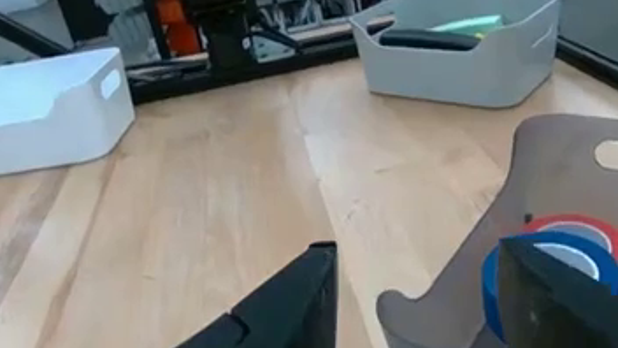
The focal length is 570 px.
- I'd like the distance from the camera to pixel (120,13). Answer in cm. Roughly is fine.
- 280 centimetres
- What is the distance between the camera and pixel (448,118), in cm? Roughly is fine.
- 53 centimetres
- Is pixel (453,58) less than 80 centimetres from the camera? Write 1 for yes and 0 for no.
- 1
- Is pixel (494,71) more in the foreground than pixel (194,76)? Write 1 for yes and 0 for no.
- 1
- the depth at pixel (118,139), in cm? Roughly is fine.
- 64 centimetres
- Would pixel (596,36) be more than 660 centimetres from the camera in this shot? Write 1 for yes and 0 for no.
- 0
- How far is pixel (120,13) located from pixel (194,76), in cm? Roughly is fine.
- 228 centimetres
